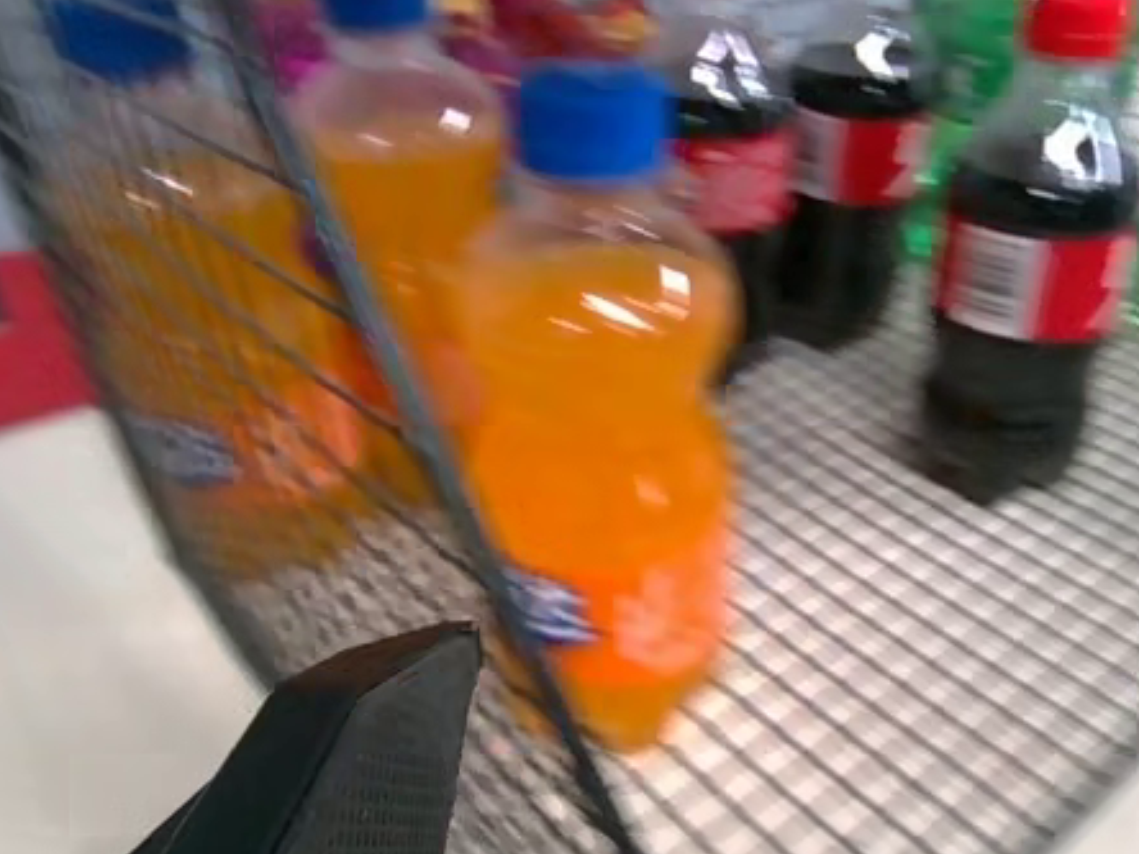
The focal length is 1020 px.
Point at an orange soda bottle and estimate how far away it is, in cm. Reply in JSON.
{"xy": [599, 306], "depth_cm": 19.5}
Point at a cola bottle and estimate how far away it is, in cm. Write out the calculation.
Pixel: (1037, 255)
Opposite edges: (946, 227), (1131, 253)
Size in the image = √((1131 − 946)² + (253 − 227)²) = 187 px
Real size ≈ 5.5 cm
Distance = focal length × real size ÷ size in the image = 1020 × 5.5 ÷ 187 = 30.0 cm
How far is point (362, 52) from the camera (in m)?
0.259
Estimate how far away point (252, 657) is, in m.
0.288
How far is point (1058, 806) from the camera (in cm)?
25.3
